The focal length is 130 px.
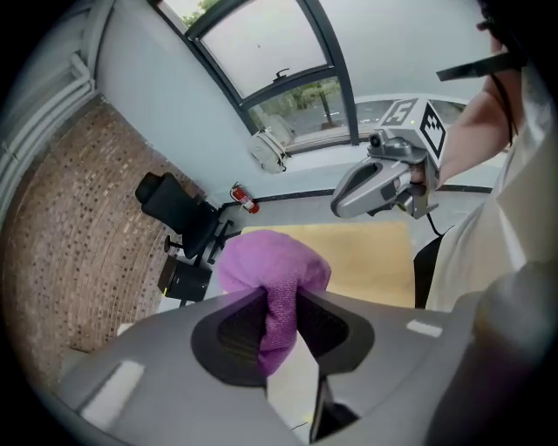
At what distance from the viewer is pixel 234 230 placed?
1771 mm

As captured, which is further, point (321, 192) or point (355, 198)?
point (321, 192)

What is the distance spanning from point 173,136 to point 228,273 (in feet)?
5.61

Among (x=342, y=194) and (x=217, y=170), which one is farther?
(x=217, y=170)

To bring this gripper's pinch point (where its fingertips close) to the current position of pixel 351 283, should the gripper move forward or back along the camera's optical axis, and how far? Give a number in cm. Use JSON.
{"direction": "forward", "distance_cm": 19.1}

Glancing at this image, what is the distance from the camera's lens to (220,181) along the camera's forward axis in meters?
1.59

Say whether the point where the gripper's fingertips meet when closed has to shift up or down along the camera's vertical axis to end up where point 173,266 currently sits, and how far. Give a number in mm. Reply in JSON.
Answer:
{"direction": "down", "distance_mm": 425}

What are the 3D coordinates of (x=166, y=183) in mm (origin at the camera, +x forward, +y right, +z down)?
(1081, -1135, -404)

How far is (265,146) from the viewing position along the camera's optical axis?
1.07 meters

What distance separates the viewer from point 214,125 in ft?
3.01

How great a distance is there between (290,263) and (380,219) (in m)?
1.28

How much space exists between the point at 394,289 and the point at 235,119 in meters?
1.50

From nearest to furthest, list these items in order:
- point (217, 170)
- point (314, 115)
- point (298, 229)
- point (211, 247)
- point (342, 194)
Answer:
1. point (342, 194)
2. point (298, 229)
3. point (314, 115)
4. point (217, 170)
5. point (211, 247)

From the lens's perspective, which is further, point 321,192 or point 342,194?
point 321,192

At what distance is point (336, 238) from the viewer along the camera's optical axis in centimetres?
37.6

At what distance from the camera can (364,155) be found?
3.017 ft

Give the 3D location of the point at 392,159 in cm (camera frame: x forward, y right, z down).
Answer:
(12.7, 14.5, -8.0)

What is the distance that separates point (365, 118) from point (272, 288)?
4.779 feet

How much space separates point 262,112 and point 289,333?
60.68 inches

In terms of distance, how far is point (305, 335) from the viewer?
0.08 metres

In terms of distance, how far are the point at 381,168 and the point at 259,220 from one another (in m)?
1.55

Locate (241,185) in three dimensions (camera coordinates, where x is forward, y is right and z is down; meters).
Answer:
(1.583, -0.454, -0.462)

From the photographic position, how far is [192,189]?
1.72 metres

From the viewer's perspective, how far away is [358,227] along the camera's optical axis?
1.169ft

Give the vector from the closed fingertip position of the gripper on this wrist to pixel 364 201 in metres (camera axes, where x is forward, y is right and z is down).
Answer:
(0.027, 0.093, -0.078)

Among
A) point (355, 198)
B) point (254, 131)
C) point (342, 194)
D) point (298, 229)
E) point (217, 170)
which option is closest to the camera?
point (355, 198)

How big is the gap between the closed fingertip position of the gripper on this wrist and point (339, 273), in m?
0.28
